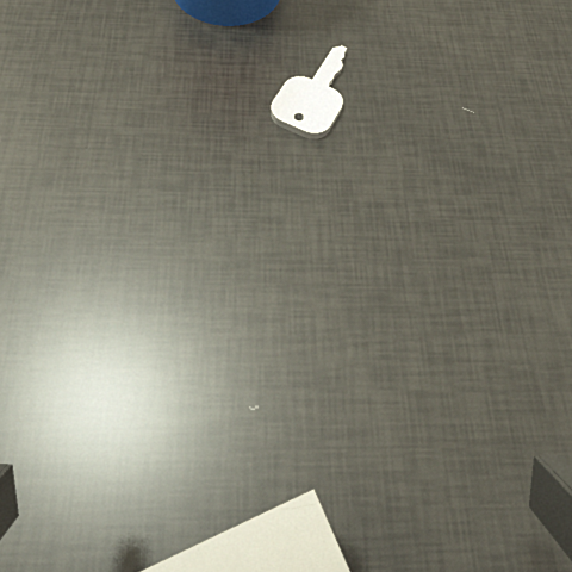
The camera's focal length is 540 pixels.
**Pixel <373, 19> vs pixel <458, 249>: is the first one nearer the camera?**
no

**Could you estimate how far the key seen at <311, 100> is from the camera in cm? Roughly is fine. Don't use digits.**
twenty-one centimetres

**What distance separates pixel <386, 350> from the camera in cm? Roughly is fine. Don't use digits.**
seventeen centimetres

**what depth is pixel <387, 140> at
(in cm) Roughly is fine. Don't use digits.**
twenty-one centimetres

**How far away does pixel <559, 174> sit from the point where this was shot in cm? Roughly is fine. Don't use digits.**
twenty-one centimetres

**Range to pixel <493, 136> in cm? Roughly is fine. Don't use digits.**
twenty-two centimetres

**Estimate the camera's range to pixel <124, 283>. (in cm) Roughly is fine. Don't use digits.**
eighteen centimetres

